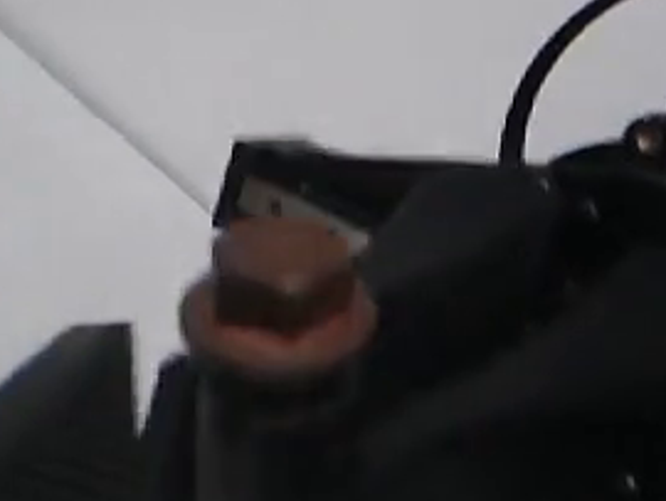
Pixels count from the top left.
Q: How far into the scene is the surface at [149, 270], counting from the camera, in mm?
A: About 698 mm.
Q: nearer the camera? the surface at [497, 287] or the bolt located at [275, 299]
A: The bolt located at [275, 299].
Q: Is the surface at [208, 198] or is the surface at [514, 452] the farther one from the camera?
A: The surface at [208, 198].
